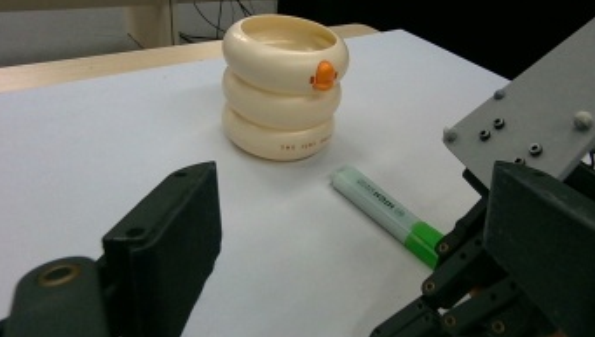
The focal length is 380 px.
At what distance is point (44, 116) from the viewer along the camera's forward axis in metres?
0.342

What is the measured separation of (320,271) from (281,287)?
0.092 feet

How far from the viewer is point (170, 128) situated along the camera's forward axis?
1.149 ft

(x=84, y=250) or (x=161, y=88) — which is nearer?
(x=84, y=250)

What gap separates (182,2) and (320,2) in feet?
2.019

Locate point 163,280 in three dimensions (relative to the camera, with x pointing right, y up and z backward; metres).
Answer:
(-0.023, -0.020, -0.069)

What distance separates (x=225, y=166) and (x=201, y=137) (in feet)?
0.156

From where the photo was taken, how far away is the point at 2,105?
346 mm

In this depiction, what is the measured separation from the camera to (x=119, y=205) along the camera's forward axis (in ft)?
0.893

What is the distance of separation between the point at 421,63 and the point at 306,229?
402mm

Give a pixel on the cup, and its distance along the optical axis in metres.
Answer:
(283,86), 0.278 metres

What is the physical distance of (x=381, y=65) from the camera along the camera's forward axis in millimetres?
540

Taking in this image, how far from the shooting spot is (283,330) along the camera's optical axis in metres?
0.215

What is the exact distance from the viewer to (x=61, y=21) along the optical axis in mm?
2135

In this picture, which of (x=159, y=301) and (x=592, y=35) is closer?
(x=159, y=301)

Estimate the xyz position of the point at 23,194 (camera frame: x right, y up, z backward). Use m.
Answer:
(-0.185, -0.017, -0.269)

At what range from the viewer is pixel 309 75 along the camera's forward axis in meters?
0.274

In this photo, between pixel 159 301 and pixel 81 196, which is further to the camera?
pixel 81 196
